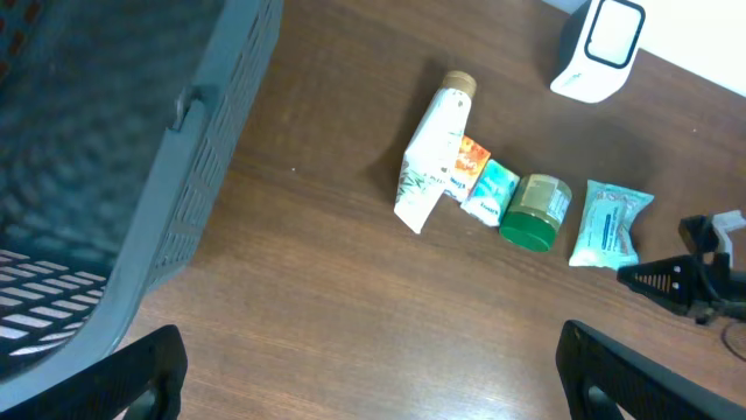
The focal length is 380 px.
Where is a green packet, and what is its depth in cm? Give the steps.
Position in the image: (614, 203)
Edges: (602, 266), (621, 187)
Size in pixels = √((621 - 602)² + (266 - 187)²) = 81 px
Real size ≈ 12.3 cm
Depth = focal length × real size / size in pixels = 380 × 12.3 / 81 = 57.7 cm
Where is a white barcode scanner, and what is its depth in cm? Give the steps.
Position in the image: (602, 29)
Edges: (561, 41), (635, 58)
Size in pixels = √((635 - 561)² + (58 - 41)²) = 76 px
Real size ≈ 10.1 cm
Depth = focal length × real size / size in pixels = 380 × 10.1 / 76 = 50.5 cm
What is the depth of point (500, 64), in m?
0.55
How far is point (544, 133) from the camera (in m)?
0.56
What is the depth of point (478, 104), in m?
0.54
